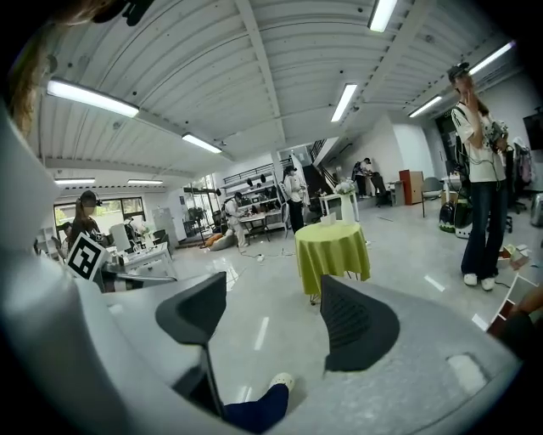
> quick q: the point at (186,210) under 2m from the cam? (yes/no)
No
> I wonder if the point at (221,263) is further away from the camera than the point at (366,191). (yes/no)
No
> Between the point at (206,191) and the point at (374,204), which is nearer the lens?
The point at (374,204)
